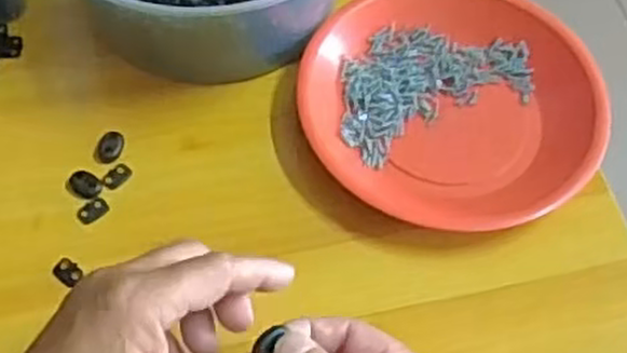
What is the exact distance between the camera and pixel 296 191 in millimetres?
531

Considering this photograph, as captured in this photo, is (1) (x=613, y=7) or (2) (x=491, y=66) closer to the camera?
(2) (x=491, y=66)

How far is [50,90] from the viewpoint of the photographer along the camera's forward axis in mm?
558

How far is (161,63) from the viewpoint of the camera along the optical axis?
20.30 inches

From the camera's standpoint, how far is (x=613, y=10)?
1352 mm

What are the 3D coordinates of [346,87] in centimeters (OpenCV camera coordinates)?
(2.2, -5.9, 55.0)

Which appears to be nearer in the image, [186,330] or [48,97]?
[186,330]

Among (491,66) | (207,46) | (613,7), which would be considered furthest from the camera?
(613,7)

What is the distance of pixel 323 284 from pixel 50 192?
181 mm

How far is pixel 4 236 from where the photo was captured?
50.1cm

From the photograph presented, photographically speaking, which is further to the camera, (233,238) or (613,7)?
(613,7)

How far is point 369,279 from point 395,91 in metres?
0.128

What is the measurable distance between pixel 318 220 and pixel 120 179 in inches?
5.09

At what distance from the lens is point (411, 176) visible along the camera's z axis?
0.526 metres

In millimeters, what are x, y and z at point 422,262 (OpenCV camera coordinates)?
(70, 56, 526)

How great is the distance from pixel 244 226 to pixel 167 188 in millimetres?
54

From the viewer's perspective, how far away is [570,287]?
1.664ft

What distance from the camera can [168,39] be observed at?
1.635 feet

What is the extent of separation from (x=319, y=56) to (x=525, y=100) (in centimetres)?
14.3

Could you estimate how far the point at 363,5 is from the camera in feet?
1.830

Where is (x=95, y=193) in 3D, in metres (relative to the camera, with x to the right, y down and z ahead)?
(-0.137, 0.011, 0.512)

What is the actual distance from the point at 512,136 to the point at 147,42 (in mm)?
244

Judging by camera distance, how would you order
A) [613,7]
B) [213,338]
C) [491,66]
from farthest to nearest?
[613,7], [491,66], [213,338]
